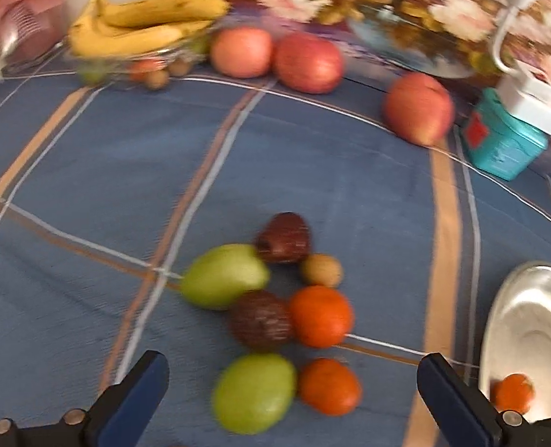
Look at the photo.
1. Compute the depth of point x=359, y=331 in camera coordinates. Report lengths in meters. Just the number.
0.185
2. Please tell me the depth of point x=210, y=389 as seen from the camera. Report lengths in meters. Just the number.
0.157
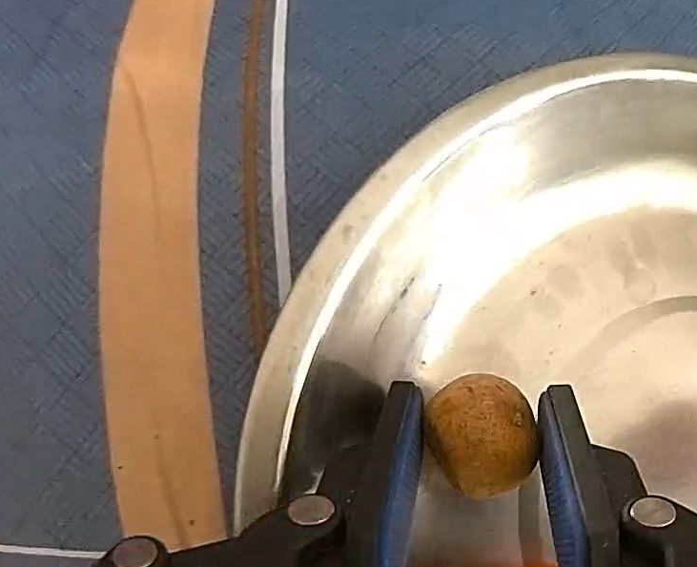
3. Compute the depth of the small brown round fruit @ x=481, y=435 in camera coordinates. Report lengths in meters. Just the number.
0.109
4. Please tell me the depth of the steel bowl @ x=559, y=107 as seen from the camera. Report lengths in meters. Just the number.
0.126
